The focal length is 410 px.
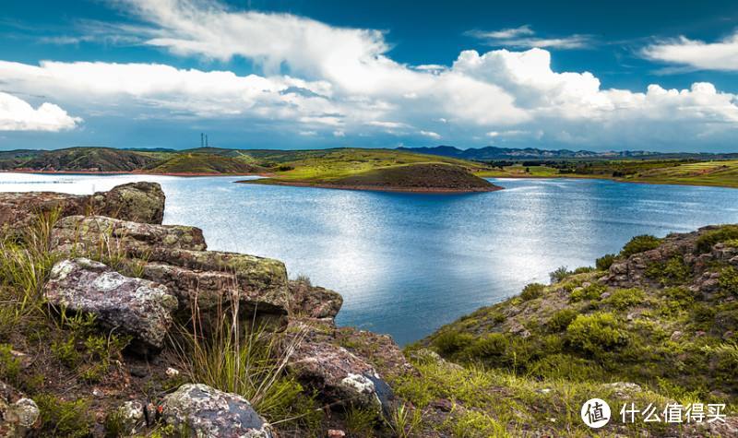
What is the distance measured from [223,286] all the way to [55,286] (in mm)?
2075

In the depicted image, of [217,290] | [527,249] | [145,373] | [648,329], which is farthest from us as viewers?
[527,249]

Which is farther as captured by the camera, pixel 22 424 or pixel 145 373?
pixel 145 373

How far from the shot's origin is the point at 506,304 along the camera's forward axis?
19516mm

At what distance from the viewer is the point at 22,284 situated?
5.53 metres

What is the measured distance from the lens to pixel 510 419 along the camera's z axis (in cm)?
693

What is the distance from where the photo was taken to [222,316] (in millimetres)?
5965

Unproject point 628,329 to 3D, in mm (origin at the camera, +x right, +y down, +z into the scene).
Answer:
(8116, 3460, 12797)

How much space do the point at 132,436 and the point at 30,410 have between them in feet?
3.01

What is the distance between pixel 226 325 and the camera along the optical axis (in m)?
6.22

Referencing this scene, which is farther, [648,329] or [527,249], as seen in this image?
[527,249]

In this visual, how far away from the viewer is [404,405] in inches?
252

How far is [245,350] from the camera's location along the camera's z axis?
18.9ft

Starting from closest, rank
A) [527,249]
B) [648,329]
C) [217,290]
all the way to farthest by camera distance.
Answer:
[217,290] < [648,329] < [527,249]

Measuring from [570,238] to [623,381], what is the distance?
49.5m

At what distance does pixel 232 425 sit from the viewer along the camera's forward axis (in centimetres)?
421

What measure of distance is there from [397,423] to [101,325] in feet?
13.6

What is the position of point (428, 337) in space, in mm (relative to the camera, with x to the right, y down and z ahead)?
(2904, 5808, 19984)

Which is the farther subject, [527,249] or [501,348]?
[527,249]

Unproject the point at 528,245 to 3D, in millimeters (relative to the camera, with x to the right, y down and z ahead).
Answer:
(19615, 3298, 50469)

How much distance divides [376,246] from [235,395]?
45.1 metres

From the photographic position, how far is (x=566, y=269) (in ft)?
123

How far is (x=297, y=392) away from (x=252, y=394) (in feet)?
2.03
